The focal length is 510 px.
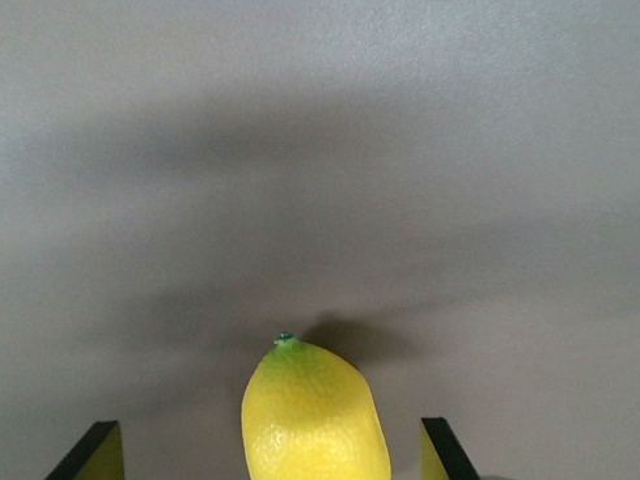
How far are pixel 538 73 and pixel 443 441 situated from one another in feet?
0.481

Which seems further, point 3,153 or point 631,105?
point 3,153

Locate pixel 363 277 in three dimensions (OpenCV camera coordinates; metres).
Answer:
(0.020, 0.017, 0.232)

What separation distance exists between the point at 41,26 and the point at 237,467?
232 mm

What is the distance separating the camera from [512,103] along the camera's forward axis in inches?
8.06

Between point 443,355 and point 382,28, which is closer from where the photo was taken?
point 382,28

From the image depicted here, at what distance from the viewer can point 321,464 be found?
19.8 centimetres

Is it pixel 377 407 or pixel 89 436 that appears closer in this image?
pixel 89 436

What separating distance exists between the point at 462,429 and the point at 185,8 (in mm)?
231

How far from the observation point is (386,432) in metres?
0.256

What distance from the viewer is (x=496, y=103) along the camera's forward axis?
20.5cm

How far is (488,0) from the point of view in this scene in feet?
0.637

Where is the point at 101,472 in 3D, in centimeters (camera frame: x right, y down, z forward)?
(-5.8, 6.2, 13.1)

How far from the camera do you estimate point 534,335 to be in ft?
0.770

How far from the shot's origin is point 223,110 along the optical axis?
213 millimetres

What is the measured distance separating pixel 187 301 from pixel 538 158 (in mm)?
169

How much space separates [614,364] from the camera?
23.6 cm

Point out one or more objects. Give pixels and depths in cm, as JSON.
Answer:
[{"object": "lemon", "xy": [316, 442], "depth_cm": 19.8}]
